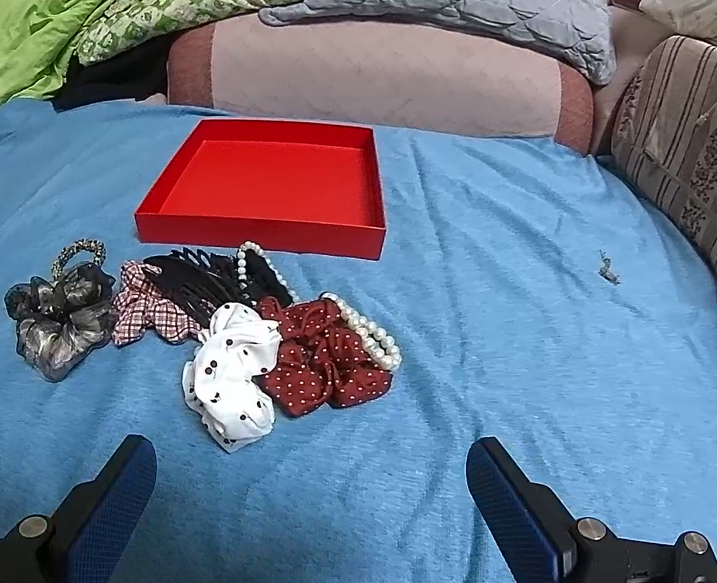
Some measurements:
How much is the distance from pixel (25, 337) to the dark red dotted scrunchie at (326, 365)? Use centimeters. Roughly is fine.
22
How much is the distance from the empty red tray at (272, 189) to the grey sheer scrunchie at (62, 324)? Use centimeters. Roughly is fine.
28
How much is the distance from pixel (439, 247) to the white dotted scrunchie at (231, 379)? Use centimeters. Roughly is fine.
28
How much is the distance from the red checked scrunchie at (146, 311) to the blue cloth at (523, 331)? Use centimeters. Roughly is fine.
31
